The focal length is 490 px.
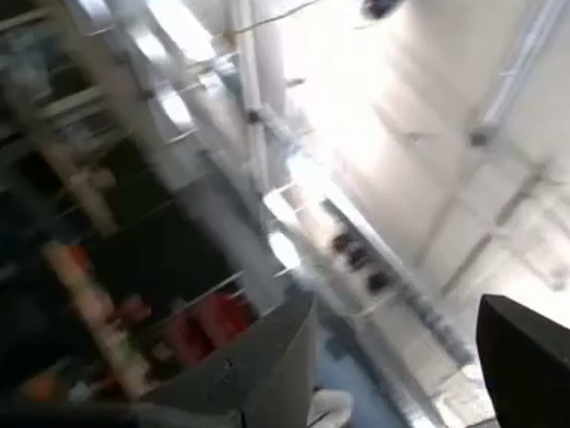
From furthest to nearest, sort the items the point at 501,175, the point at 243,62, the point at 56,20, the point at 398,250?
the point at 56,20 > the point at 398,250 > the point at 243,62 > the point at 501,175

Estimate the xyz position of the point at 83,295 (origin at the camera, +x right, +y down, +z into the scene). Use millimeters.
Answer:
(-1202, 497, 3110)

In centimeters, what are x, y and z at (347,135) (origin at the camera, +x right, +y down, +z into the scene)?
(42.5, -52.1, 322.1)

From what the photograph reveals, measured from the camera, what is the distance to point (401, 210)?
3.273m

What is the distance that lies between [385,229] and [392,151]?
2.727 ft

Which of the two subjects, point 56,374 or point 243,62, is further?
point 243,62

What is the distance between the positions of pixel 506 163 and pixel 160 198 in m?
3.353

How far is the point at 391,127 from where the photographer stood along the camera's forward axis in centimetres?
282.6

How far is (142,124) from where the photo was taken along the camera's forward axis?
487.1 cm

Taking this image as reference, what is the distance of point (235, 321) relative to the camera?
15.545 feet

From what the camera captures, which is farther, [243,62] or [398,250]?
[398,250]

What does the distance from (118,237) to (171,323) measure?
0.883m

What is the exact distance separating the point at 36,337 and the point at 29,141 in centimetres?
152.7

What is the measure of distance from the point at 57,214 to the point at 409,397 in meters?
3.642

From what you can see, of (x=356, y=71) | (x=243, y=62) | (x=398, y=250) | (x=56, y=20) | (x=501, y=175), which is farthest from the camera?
(x=56, y=20)

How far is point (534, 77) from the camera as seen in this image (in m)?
1.887

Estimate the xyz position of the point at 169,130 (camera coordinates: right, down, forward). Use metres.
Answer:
(-1.108, -0.813, 5.023)

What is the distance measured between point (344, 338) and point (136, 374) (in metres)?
2.607

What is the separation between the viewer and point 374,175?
327.6 centimetres

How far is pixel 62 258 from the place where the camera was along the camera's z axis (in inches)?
126.56

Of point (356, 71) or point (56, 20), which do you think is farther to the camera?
point (56, 20)

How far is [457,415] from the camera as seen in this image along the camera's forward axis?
167.78 inches

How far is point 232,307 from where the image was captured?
4802 mm
